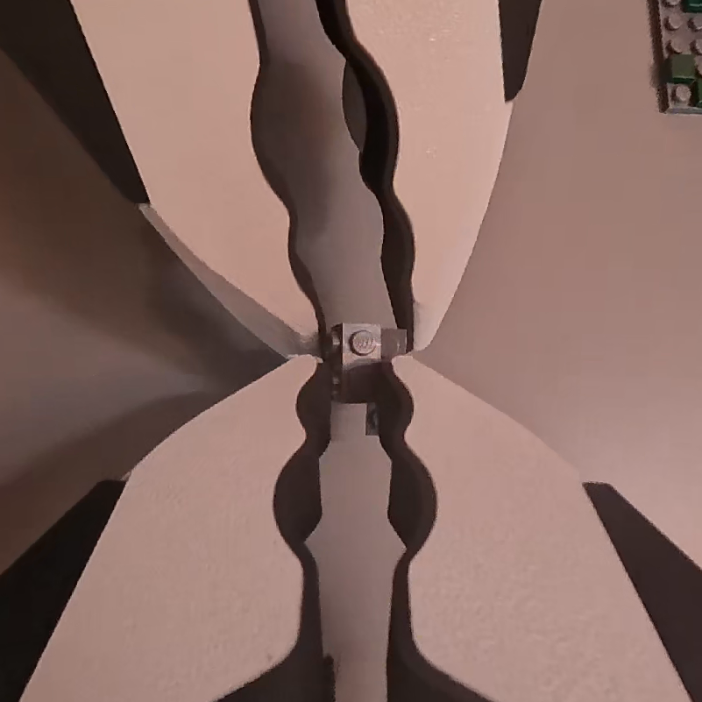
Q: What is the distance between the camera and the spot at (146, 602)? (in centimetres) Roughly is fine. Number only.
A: 8
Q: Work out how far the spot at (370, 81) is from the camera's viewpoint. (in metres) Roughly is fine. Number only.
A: 0.13
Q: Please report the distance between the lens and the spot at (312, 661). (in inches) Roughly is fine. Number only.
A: 3
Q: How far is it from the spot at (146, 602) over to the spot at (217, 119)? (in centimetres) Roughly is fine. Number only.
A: 8
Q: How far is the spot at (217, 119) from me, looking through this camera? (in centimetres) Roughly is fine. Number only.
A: 12
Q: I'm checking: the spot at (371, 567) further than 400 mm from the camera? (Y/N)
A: N
